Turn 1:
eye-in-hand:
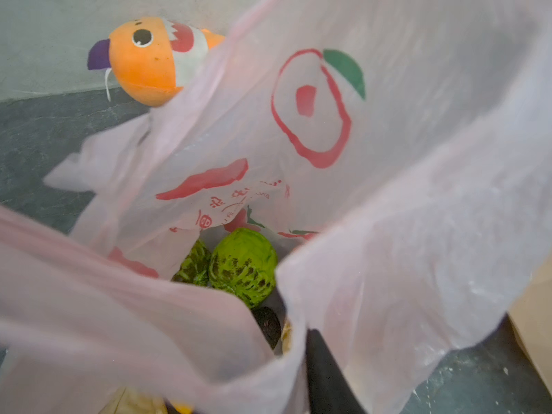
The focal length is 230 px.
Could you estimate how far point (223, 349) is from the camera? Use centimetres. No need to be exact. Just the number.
9
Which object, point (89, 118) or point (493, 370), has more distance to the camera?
point (89, 118)
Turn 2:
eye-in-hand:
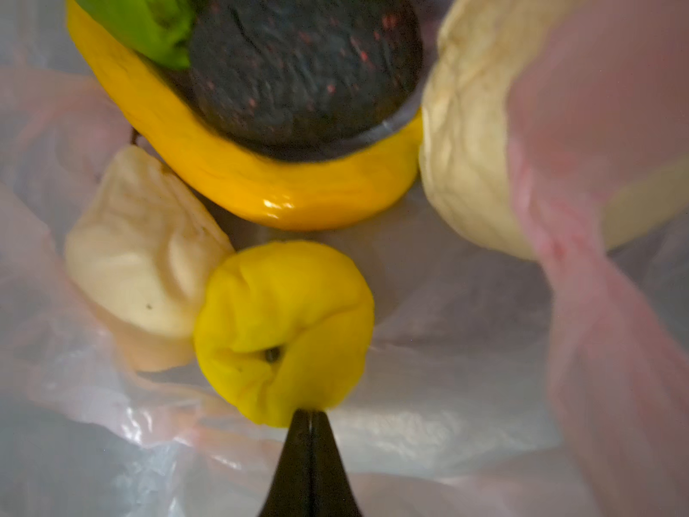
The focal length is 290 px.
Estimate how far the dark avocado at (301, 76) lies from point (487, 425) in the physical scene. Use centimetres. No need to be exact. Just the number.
16
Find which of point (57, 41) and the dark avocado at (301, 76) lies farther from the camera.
point (57, 41)
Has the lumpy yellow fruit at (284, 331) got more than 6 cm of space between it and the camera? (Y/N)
Y.
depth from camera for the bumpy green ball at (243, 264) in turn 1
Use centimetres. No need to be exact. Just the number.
21
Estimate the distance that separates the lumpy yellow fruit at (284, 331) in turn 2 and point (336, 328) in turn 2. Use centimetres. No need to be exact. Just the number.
2
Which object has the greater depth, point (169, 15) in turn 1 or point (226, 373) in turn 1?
point (169, 15) in turn 1
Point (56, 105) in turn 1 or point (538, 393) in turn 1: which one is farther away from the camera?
point (56, 105) in turn 1
